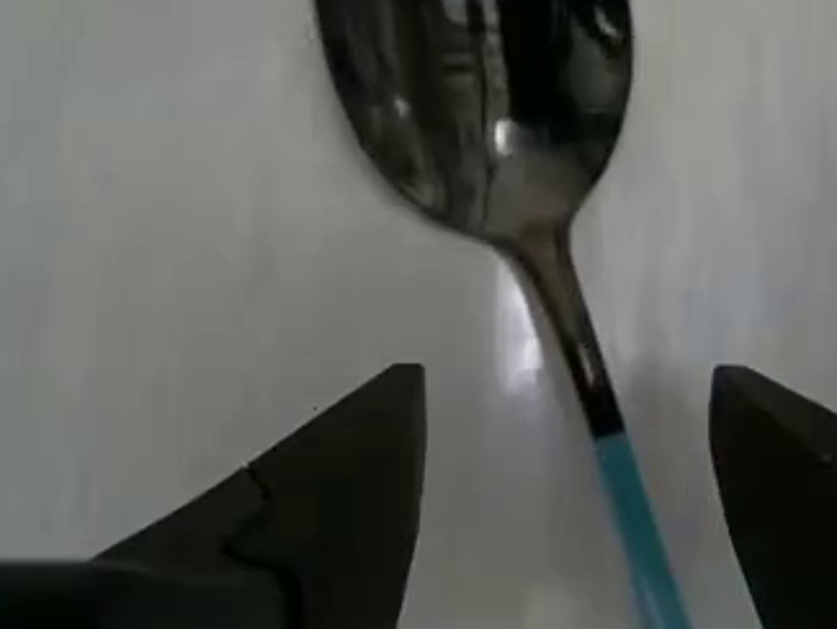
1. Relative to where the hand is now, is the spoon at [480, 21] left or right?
Left
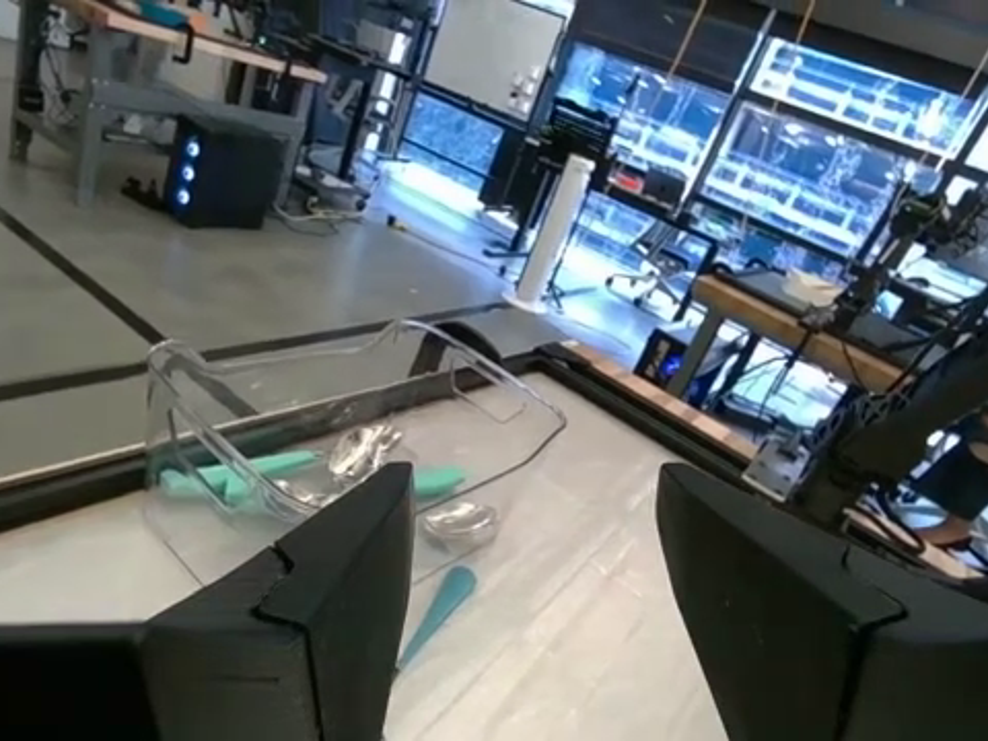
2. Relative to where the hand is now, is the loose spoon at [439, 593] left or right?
Left
